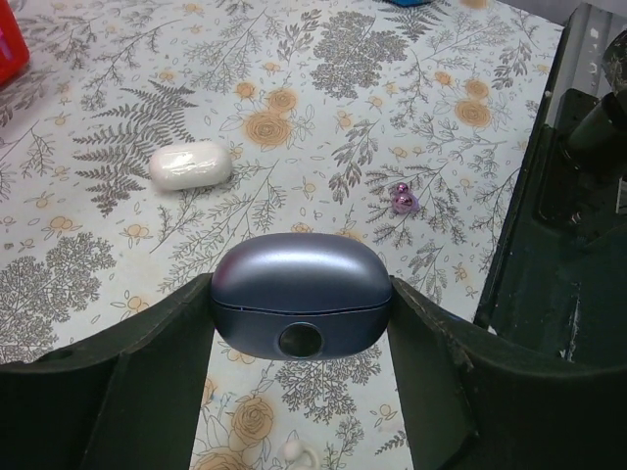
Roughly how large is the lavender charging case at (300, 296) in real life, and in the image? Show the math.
Real size ≈ 5.9 cm
Opposite edges: (212, 296), (391, 296)
Apparent size = 391 − 212 = 179 px
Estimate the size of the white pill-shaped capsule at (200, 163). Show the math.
Real size ≈ 6.6 cm
Opposite edges: (149, 170), (231, 160)
Apparent size = √((231 − 149)² + (170 − 160)²) = 83 px
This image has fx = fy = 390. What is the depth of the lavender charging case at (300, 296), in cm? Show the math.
Depth = focal length × real size / apparent size = 390 × 5.9 / 179 = 12.9 cm
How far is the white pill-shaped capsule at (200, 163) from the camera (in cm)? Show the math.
Depth = focal length × real size / apparent size = 390 × 6.6 / 83 = 31.0 cm
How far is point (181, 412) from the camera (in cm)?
10.5
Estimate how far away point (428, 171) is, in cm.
36.5
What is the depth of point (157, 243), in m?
0.302
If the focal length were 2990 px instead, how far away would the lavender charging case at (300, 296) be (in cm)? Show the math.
Depth = focal length × real size / apparent size = 2990 × 5.9 / 179 = 98.6 cm
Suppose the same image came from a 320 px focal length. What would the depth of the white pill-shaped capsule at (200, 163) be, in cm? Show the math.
Depth = focal length × real size / apparent size = 320 × 6.6 / 83 = 25.4 cm
